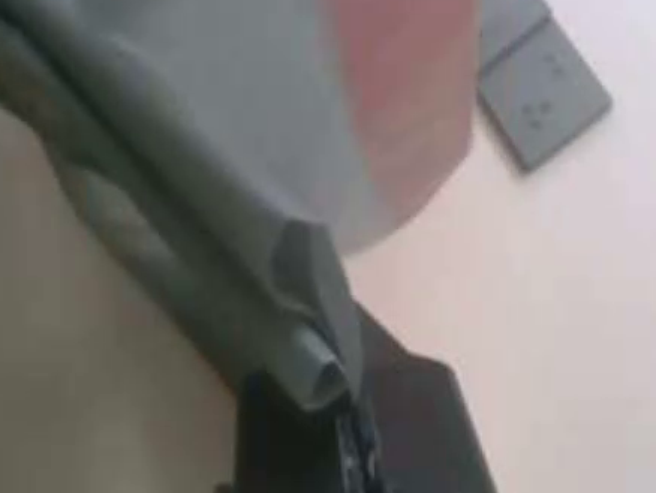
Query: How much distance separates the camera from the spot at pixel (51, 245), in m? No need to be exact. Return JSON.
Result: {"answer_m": 0.32}
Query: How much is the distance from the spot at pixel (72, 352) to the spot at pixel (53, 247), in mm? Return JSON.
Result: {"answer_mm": 41}
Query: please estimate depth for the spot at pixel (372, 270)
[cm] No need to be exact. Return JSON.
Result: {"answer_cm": 64}
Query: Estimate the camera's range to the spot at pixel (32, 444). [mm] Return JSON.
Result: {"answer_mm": 284}
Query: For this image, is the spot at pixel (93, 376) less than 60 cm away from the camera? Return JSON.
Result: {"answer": true}
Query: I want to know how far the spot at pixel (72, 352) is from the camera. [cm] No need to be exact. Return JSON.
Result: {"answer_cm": 30}
